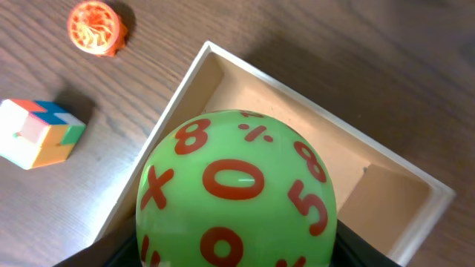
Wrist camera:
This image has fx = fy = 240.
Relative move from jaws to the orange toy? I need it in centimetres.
left 14.1cm, up 6.7cm, forward 19.1cm
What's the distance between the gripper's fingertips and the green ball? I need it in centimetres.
4.0cm
